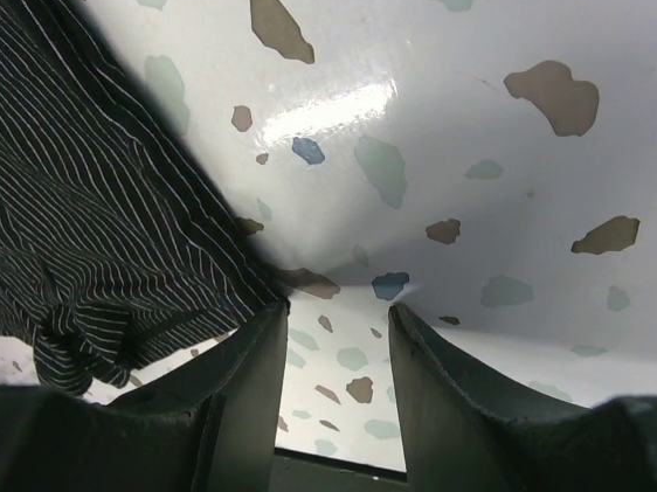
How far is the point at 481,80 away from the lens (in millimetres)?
95

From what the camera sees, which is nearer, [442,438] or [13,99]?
[442,438]

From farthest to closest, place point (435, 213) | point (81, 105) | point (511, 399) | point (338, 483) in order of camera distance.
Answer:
point (338, 483), point (81, 105), point (435, 213), point (511, 399)

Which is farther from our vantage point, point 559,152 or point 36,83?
point 36,83

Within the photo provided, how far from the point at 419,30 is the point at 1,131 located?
160 mm

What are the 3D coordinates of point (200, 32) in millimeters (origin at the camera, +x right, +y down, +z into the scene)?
(-32, -54, 117)

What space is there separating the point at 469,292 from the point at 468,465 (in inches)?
3.07

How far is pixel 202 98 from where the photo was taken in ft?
0.425

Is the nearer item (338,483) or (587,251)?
(587,251)

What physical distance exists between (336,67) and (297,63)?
0.010 meters

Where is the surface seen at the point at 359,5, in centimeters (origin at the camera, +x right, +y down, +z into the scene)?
(0.6, -5.0, 9.7)

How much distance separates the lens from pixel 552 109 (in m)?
0.093

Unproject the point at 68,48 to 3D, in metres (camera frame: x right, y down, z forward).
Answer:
(-0.069, -0.053, 0.124)

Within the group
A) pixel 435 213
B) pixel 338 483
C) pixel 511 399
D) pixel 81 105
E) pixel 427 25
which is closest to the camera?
pixel 511 399

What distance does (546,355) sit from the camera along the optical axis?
13.5 centimetres

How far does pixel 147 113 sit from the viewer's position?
133 millimetres

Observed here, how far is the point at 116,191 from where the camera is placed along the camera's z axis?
165 millimetres

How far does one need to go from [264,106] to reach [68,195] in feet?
0.340

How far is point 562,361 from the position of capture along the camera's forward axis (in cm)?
13.3

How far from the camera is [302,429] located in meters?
0.237

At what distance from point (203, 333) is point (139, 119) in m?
0.107

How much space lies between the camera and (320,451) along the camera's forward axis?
0.244 metres

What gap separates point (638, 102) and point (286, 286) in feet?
0.387
